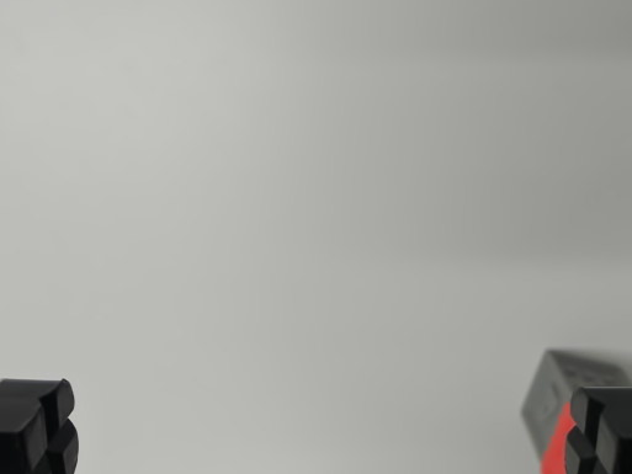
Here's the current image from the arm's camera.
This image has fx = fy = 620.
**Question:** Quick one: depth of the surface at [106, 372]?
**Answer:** 45.3 cm

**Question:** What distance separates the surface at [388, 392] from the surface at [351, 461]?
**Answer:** 6.6 cm

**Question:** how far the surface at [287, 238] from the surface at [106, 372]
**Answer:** 16.8 cm

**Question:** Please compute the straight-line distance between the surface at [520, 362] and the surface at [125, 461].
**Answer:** 30.2 cm

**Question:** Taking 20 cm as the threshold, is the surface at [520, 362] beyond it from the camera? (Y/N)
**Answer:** Y

